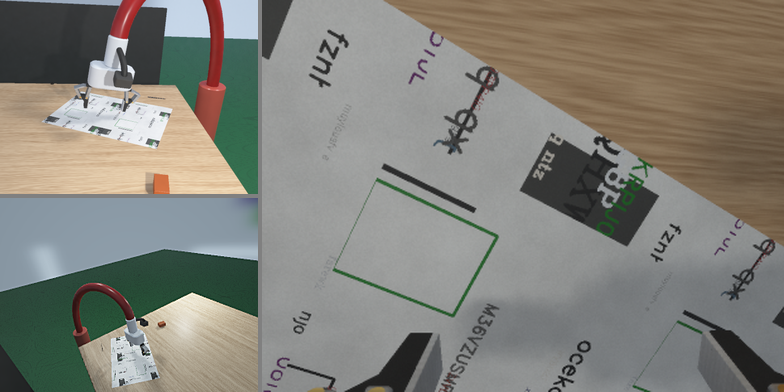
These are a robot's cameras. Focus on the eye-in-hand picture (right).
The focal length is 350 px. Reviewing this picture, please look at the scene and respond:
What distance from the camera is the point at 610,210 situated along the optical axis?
0.141 metres

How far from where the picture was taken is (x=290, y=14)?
0.373 feet

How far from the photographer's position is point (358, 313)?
13.9cm

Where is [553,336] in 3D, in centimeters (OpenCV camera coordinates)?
(1.4, 6.3, 15.1)

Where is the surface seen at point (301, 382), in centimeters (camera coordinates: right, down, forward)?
(-9.0, 7.6, 14.3)

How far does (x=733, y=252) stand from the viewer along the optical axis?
0.152m

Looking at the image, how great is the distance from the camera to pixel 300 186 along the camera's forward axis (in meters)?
0.126

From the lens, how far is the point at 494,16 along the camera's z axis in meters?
0.120

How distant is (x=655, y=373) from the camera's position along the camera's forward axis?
0.535 feet

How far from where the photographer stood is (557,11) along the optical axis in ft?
0.399

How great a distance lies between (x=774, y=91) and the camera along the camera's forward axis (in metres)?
0.137
